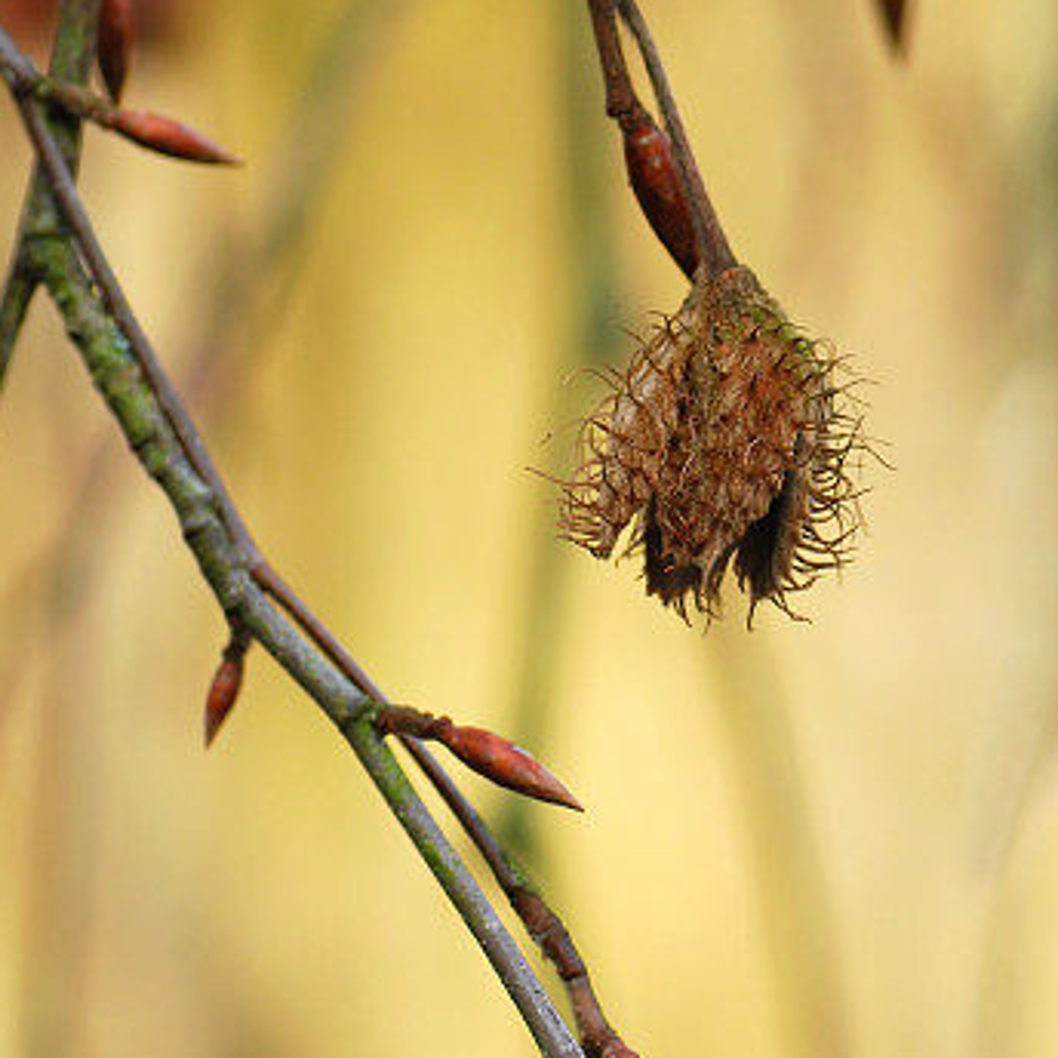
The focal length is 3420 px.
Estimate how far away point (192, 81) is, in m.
0.405
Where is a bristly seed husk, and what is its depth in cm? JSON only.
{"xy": [721, 453], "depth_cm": 27.0}
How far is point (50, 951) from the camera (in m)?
0.403
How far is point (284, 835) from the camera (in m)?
0.405
